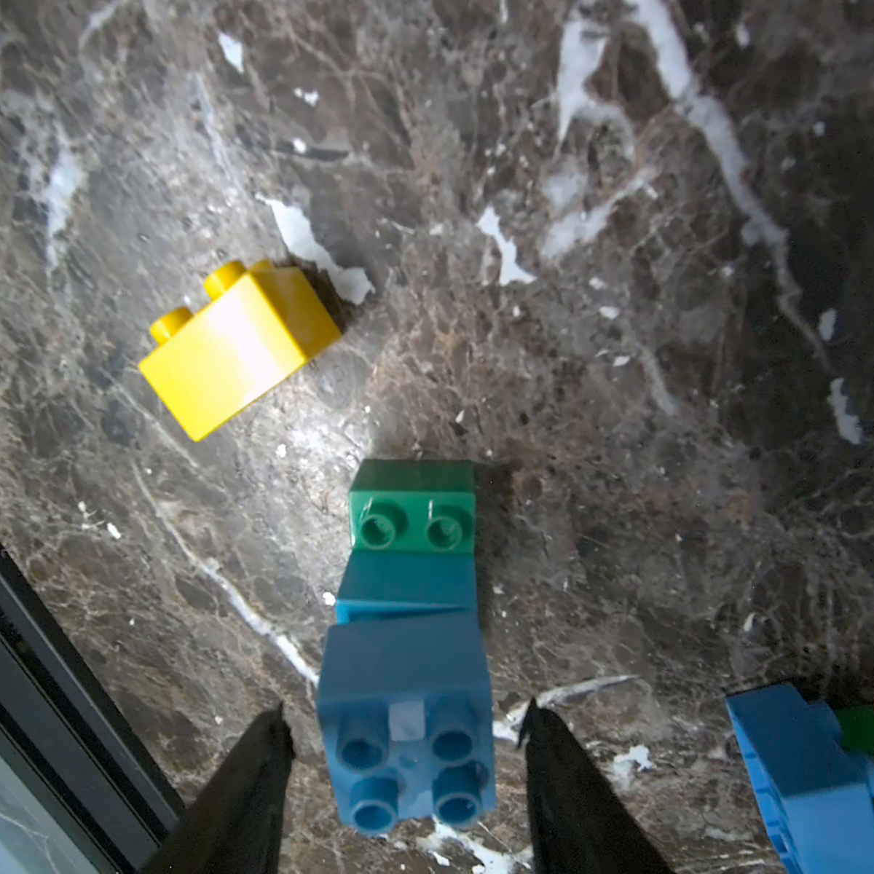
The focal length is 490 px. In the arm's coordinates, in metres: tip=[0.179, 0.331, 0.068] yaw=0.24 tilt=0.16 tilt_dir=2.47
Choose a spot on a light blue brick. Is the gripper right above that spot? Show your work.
Light blue brick: pixel (395, 584)
Spot straight below the gripper: (403, 729)
Offset right in the image ≈ -0.004 m
Offset up in the image ≈ 0.016 m
Image right, in the arm's axes = (cos(yaw), sin(yaw)) = (cos(0.24), sin(0.24)) = (0.971, 0.238)
Image up, in the arm's axes = (-sin(yaw), cos(yaw)) = (-0.238, 0.971)
Move = offset right * image right + offset up * image up = -0.004 * (0.971, 0.238) + 0.016 * (-0.238, 0.971) = (-0.008, 0.015) m
Goal = tip + move = (0.179, 0.331) + (-0.008, 0.015) = (0.171, 0.346) m
Distance to move = sqrt((-0.008)^2 + 0.015^2) = 0.017 m
Lined up (within 0.02 m)? 0.017 < 0.02, so yes
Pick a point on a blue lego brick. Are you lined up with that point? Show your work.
Blue lego brick: pixel (404, 678)
Spot straight below the gripper: (403, 729)
Offset right in the image ≈ 0.000 m
Offset up in the image ≈ 0.014 m
Image right, in the arm's axes = (cos(yaw), sin(yaw)) = (cos(0.24), sin(0.24)) = (0.971, 0.238)
Image up, in the arm's axes = (-sin(yaw), cos(yaw)) = (-0.238, 0.971)
Move = offset right * image right + offset up * image up = 0.000 * (0.971, 0.238) + 0.014 * (-0.238, 0.971) = (-0.003, 0.014) m
Goal = tip + move = (0.179, 0.331) + (-0.003, 0.014) = (0.176, 0.345) m
Distance to move = sqrt((-0.003)^2 + 0.014^2) = 0.014 m
Lined up (within 0.02 m)? 0.014 < 0.02, so yes
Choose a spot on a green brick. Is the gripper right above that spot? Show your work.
Green brick: pixel (409, 499)
Spot straight below the gripper: (403, 729)
Offset right in the image ≈ -0.002 m
Offset up in the image ≈ 0.029 m
Image right, in the arm's axes = (cos(yaw), sin(yaw)) = (cos(0.24), sin(0.24)) = (0.971, 0.238)
Image up, in the arm's axes = (-sin(yaw), cos(yaw)) = (-0.238, 0.971)
Move = offset right * image right + offset up * image up = -0.002 * (0.971, 0.238) + 0.029 * (-0.238, 0.971) = (-0.009, 0.028) m
Goal = tip + move = (0.179, 0.331) + (-0.009, 0.028) = (0.170, 0.359) m
Distance to move = sqrt((-0.009)^2 + 0.028^2) = 0.029 m
Lined up (within 0.02 m)? 0.029 >= 0.02, so no
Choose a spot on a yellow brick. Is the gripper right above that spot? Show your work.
Yellow brick: pixel (229, 350)
Spot straight below the gripper: (403, 729)
Offset right in the image ≈ -0.038 m
Offset up in the image ≈ 0.064 m
Image right, in the arm's axes = (cos(yaw), sin(yaw)) = (cos(0.24), sin(0.24)) = (0.971, 0.238)
Image up, in the arm's axes = (-sin(yaw), cos(yaw)) = (-0.238, 0.971)
Move = offset right * image right + offset up * image up = -0.038 * (0.971, 0.238) + 0.064 * (-0.238, 0.971) = (-0.052, 0.053) m
Goal = tip + move = (0.179, 0.331) + (-0.052, 0.053) = (0.127, 0.384) m
Distance to move = sqrt((-0.052)^2 + 0.053^2) = 0.074 m
Lined up (within 0.02 m)? 0.074 >= 0.02, so no
